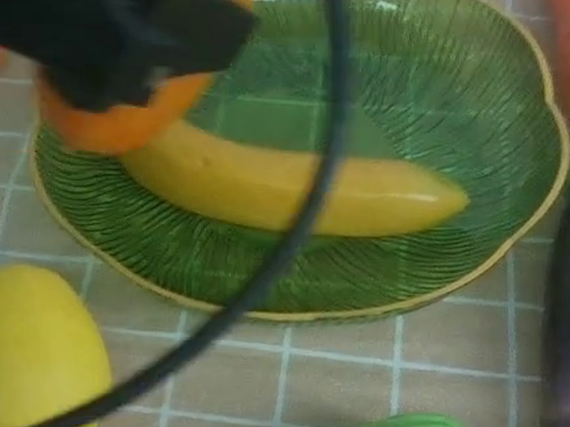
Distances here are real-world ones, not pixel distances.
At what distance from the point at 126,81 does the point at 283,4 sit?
34.0 centimetres

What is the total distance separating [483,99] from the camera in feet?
2.037

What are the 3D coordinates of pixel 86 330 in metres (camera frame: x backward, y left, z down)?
(-0.479, 0.080, 0.047)

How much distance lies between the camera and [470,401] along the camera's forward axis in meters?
0.518

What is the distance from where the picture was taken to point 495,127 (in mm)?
609

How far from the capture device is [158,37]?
336 millimetres

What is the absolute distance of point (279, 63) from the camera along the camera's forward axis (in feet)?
2.138

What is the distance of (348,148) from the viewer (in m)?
0.616

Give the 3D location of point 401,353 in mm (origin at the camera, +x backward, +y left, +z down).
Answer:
(-534, -51, 62)

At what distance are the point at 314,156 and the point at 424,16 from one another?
0.095 meters

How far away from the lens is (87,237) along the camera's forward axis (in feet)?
1.779

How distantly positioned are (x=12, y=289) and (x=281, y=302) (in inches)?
4.93

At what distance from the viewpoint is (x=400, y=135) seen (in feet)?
2.050

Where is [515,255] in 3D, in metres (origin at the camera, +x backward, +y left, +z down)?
(-0.573, -0.106, 0.020)

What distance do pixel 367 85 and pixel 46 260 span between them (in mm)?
197

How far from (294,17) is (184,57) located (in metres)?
0.304

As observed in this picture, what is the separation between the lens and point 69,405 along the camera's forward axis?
18.16 inches
